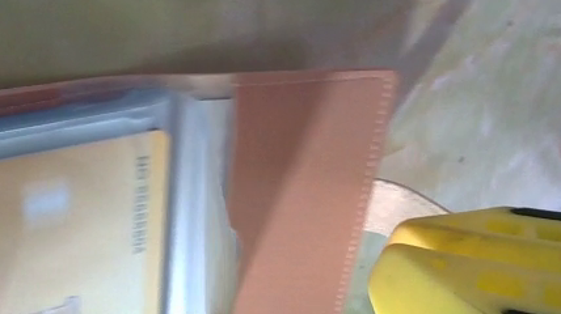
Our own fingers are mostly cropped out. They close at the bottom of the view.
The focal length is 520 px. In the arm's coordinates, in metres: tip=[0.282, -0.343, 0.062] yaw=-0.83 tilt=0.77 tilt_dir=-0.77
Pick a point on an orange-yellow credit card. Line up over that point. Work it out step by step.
Orange-yellow credit card: at (25, 268)
Where the gripper would land: (148, 228)
Error right in the picture ≈ -0.028 m
Error up in the picture ≈ 0.004 m
Picture right, in the arm's axes = (cos(yaw), sin(yaw)) = (cos(-0.83), sin(-0.83)) = (0.675, -0.738)
Picture up, in the arm's axes = (-sin(yaw), cos(yaw)) = (0.738, 0.675)
Move = error right · picture right + error up · picture up = -0.028 · (0.675, -0.738) + 0.004 · (0.738, 0.675) = (-0.016, 0.023) m
Target = tip + move = (0.282, -0.343) + (-0.016, 0.023) = (0.266, -0.320) m
Distance to move = √((-0.016)² + 0.023²) = 0.028 m
Lined up before the move (within 0.02 m)? 0.028 ≥ 0.02, so no
